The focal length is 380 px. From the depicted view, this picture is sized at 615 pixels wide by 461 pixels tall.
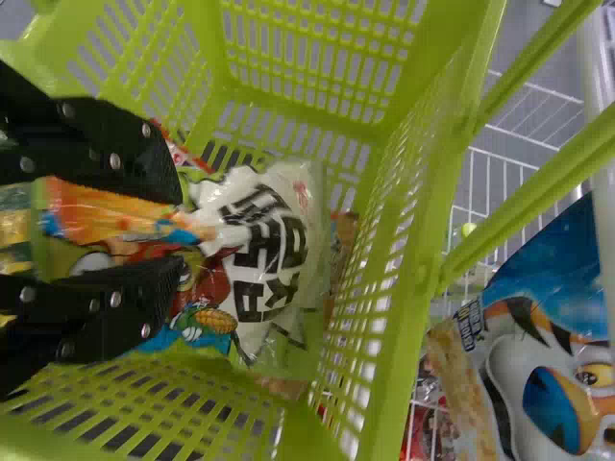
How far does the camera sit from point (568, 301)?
0.883ft

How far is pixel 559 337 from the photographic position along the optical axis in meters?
0.267

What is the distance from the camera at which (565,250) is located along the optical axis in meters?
0.293

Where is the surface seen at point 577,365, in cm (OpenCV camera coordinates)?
(18.0, 9.4, 25.5)

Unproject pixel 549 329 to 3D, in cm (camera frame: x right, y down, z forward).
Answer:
(17.4, 7.5, 27.5)

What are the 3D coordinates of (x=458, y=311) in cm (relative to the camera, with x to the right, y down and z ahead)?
(14.8, 8.4, 38.0)

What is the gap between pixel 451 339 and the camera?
0.369m

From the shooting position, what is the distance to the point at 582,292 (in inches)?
10.33

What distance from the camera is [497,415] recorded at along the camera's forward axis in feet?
0.984

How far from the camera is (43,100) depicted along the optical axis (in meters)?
0.110

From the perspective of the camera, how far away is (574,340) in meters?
0.259

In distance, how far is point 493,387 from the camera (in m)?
0.306
